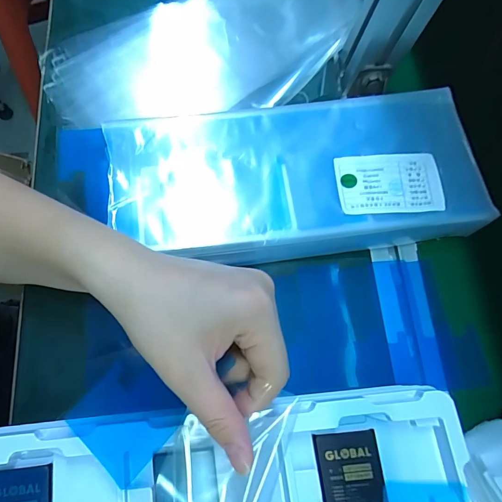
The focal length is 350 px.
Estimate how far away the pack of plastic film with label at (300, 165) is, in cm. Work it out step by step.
Edge pixels: (107, 211), (480, 172)
True size ~ 32.1 cm
Size in pixels = sqrt((480 - 107)**2 + (211 - 172)**2) = 375 px
Depth = focal length * true size / size in pixels = 350 * 32.1 / 375 = 30.0 cm
